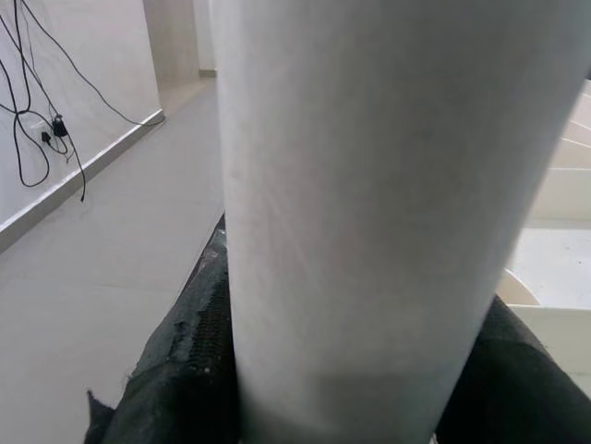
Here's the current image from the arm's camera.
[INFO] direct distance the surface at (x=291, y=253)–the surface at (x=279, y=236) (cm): 0.3
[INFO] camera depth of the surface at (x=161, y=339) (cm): 6.0
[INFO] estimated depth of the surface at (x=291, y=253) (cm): 5.5
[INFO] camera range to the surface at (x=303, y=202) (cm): 5.3
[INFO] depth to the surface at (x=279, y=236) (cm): 5.6
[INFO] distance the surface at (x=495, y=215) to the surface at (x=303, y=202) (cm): 2.7
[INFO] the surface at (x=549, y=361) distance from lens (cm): 6.0
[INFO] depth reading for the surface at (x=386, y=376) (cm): 5.4
